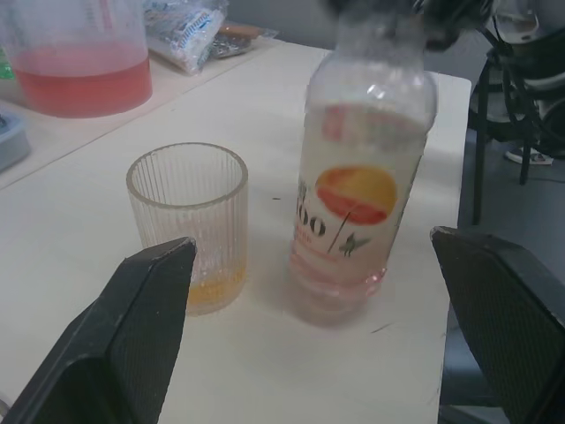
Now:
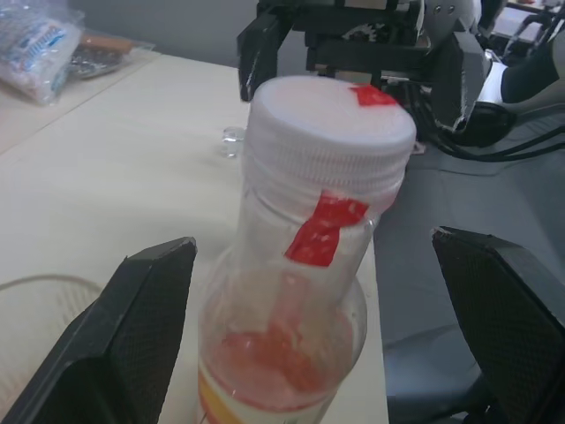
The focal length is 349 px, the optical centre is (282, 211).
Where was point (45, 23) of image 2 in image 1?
[199, 11]
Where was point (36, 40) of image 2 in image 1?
[191, 23]
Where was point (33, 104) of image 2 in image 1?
[182, 74]
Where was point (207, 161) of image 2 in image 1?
hidden
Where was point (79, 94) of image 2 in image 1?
[216, 68]
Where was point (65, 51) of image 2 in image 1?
[210, 33]
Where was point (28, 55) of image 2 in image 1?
[185, 35]
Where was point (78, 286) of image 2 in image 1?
[220, 156]
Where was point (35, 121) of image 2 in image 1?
[184, 86]
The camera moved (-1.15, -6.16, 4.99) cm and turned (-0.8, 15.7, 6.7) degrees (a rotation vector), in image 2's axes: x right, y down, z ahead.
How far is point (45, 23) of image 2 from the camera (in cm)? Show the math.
In image 1: (199, 11)
Lens distortion: small
With the camera's turn undone = (199, 11) rotated by (0.8, -15.7, -6.7) degrees = (59, -2)
Parallax in y = -2 - 23 = -25 px
Pixels from centre = -2 - 211 = -213 px
Depth = (focal length * move down - pixels from centre * move ahead) / parallax = (349 * (-6.16) - (-213) * 4.99) / (-25) = (-2149.84 - (-1062.87)) / (-25) = -1086.97 / (-25) = 43.5 cm
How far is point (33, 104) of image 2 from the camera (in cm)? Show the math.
In image 1: (182, 74)
Lens distortion: small
With the camera's turn undone = (182, 74) rotated by (0.8, -15.7, -6.7) degrees = (47, 70)
Parallax in y = 70 - 104 = -34 px
Pixels from centre = 70 - 211 = -141 px
Depth = (focal length * move down - pixels from centre * move ahead) / parallax = (349 * (-6.16) - (-141) * 4.99) / (-34) = (-2149.84 - (-703.59)) / (-34) = -1446.25 / (-34) = 42.5 cm
